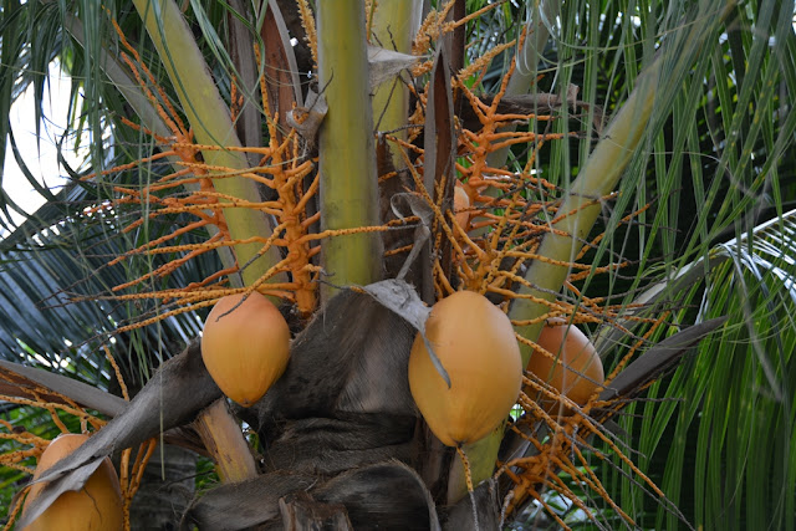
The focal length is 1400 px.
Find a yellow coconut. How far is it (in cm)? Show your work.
Pixel: (467, 368)
Edge pixels: (460, 444), (472, 292)
Apparent size = sqrt((472 - 460)**2 + (444 - 292)**2) = 152 px
Actual size ~ 21.5 cm
Distance from the camera = focal length * actual size / apparent size = 1400 * 21.5 / 152 = 198.0 cm
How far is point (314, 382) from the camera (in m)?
2.244
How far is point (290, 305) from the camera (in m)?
2.283
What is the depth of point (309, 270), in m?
2.181
